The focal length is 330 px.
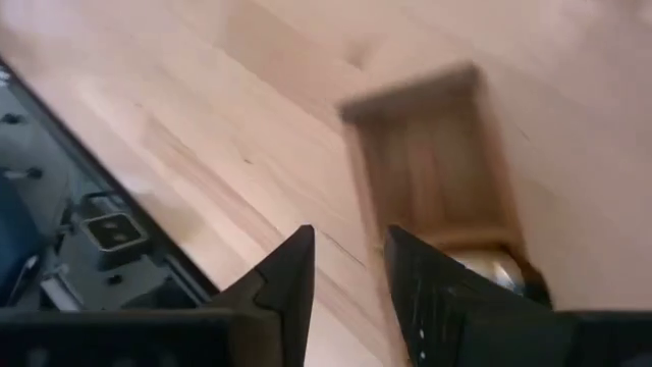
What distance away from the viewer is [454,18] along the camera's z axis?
8.04 inches

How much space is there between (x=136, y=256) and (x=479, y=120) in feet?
1.06

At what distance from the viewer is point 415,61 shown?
0.22 meters

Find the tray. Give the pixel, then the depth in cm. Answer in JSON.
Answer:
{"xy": [433, 174], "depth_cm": 20.9}

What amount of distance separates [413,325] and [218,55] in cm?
27.8

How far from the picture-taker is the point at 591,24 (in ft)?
0.58

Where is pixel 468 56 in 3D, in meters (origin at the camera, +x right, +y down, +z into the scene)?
(0.088, -0.078, 0.203)

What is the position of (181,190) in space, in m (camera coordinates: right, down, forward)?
(-0.139, 0.006, 0.320)

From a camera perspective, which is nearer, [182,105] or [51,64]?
[182,105]

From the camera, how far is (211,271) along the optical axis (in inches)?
12.34

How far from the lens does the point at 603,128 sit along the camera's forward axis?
0.18 metres

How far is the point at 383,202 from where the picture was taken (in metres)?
0.20

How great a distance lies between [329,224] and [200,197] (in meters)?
0.14

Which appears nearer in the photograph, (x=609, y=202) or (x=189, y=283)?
(x=609, y=202)

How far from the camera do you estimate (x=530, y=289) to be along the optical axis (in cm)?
14.3

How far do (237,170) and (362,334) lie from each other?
16.8 cm

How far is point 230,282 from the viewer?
1.000 ft
